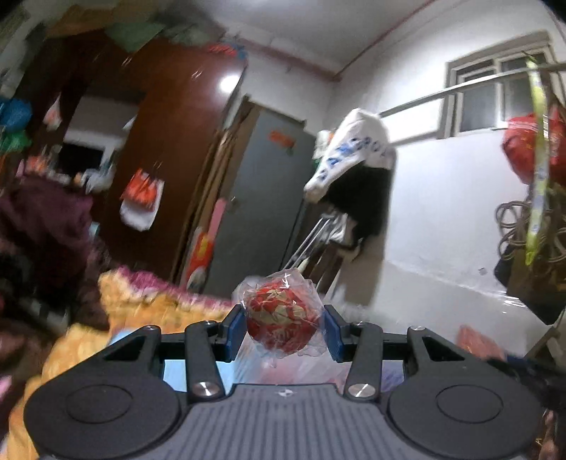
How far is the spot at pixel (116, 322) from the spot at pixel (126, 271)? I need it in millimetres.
~437 millimetres
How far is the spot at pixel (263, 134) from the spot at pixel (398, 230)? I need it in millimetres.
~1895 millimetres
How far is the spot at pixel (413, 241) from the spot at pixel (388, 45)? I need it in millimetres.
~2017 millimetres
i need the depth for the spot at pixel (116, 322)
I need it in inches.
~29.0 inches
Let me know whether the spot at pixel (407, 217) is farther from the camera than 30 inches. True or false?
true
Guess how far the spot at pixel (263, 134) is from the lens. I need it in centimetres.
~257.1 centimetres
